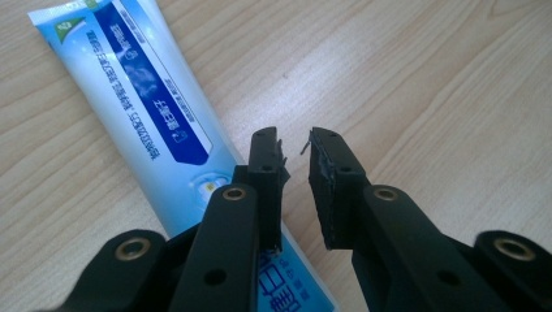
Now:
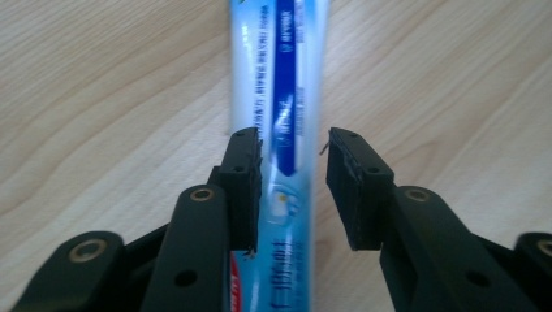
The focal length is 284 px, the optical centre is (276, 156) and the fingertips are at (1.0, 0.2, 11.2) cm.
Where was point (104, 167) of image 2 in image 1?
out of view
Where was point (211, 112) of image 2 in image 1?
[76, 146]
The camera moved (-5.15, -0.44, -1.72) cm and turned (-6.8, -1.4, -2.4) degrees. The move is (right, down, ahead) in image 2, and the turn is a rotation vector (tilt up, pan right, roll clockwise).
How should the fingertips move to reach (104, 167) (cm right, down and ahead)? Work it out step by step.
Same point in image 1: out of view, so can't triangulate
Estimated depth ≈ 14.1 cm
Right of the camera = (x − centre x) × depth / focal length = (104 − 276) × 14.1 / 284 = -8.5 cm
Down from the camera = (y − centre y) × depth / focal length = (167 − 156) × 14.1 / 284 = 0.5 cm
From the fingertips = (right, down, depth) − fingertips = (-8.5, 0.5, 14.1) − (1.0, 0.2, 11.2) = (-9.5, 0.3, 2.9) cm
Between the fingers? no
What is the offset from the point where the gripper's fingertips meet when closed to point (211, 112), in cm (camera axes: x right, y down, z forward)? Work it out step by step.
Same point in image 1: (76, 146)
Lens distortion: small
Without the rotation = (76, 146) rotated by (6.8, 1.4, 2.4) degrees = (85, 104)
Parallax in x = 85 − 211 = -126 px
Pixels from centre = 85 − 276 = -191 px
Depth = (focal length × move right − pixels from centre × move ahead) / parallax = (284 × (-5.15) − (-191) × (-1.72)) / (-126) = (-1462.6 − 328.52) / (-126) = -1791.12 / (-126) = 14.2 cm
Right of the camera = (x − centre x) × depth / focal length = (211 − 276) × 14.2 / 284 = -3.2 cm
Down from the camera = (y − centre y) × depth / focal length = (112 − 156) × 14.2 / 284 = -2.2 cm
From the fingertips = (right, down, depth) − fingertips = (-3.2, -2.2, 14.2) − (1.0, 0.2, 11.2) = (-4.2, -2.4, 3.0) cm
Between the fingers? no
